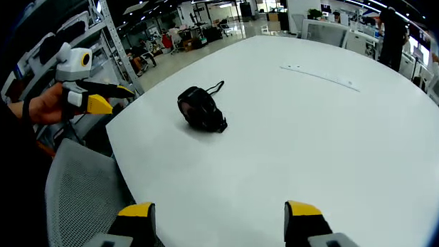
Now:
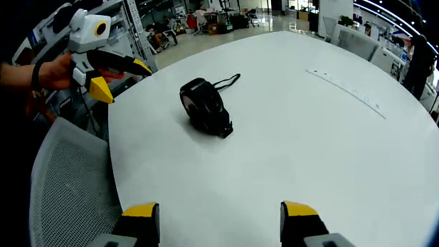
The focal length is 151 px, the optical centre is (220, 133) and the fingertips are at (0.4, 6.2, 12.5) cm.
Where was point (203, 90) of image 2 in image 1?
[198, 95]
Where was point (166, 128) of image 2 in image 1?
[168, 134]
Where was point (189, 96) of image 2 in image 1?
[187, 102]
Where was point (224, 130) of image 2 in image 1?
[220, 126]
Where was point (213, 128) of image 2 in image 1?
[211, 126]
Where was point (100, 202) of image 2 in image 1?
[115, 211]
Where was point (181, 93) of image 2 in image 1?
[178, 101]
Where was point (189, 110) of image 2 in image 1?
[188, 114]
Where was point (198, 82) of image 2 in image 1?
[192, 90]
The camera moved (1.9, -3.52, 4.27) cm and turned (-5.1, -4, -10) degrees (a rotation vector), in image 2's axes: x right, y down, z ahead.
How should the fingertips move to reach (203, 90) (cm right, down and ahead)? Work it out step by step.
In image 1: (198, 95)
Lens distortion: small
With the camera's turn undone = (198, 95) rotated by (5.1, 4, 10) degrees = (216, 78)
Shift in x = 216 - 203 = 13 px
Pixels from centre = 216 - 220 = -4 px
Depth = (focal length · move right - pixels from centre · move ahead) / shift = (151 · 1.9 - (-4) · 4.27) / 13 = (286.9 - (-17.08)) / 13 = 303.98 / 13 = 23.4 cm
Right of the camera ≈ -2.8 cm
Down from the camera ≈ -6.8 cm
Offset = (right, down, depth) - fingertips = (-2.8, -6.8, 23.4) - (0.4, 6.2, 12.5) = (-3.2, -13.0, 10.9) cm
Between the fingers? no
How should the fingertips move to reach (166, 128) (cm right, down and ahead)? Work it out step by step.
In image 1: (168, 134)
Lens distortion: small
With the camera's turn undone = (168, 134) rotated by (5.1, 4, 10) degrees = (181, 113)
Shift in x = 181 - 166 = 15 px
Pixels from centre = 181 - 220 = -39 px
Depth = (focal length · move right - pixels from centre · move ahead) / shift = (151 · 1.9 - (-39) · 4.27) / 15 = (286.9 - (-166.53)) / 15 = 453.43 / 15 = 30.2 cm
Right of the camera ≈ -11.4 cm
Down from the camera ≈ -1.0 cm
Offset = (right, down, depth) - fingertips = (-11.4, -1.0, 30.2) - (0.4, 6.2, 12.5) = (-11.8, -7.2, 17.7) cm
Between the fingers? no
